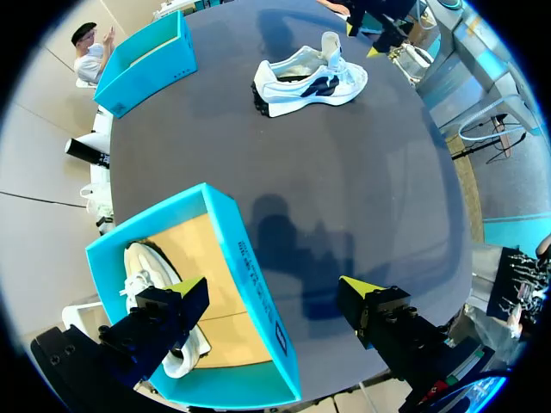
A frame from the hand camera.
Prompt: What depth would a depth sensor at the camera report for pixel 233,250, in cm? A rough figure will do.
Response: Approximately 22 centimetres.

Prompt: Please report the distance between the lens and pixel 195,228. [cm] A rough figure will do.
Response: About 33 centimetres.

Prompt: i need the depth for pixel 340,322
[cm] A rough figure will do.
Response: Maybe 32 centimetres.

